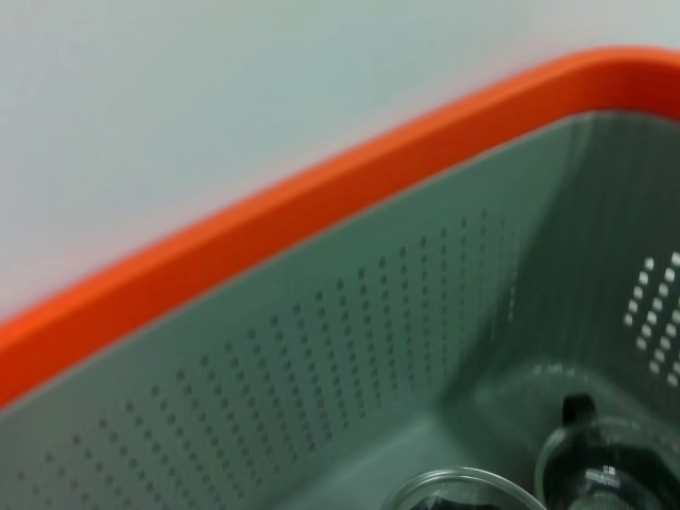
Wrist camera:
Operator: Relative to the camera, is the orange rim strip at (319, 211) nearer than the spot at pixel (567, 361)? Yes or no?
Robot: Yes.
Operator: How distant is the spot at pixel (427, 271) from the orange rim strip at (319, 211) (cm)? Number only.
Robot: 7.3
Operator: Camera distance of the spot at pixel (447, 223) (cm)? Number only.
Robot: 26.2
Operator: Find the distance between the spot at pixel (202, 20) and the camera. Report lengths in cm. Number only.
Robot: 17.9
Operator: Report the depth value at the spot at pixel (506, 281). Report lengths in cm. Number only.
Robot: 31.2
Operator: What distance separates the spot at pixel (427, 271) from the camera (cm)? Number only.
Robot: 27.5
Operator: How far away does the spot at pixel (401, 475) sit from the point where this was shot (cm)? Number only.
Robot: 33.3
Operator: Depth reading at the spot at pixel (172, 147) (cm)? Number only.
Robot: 19.5
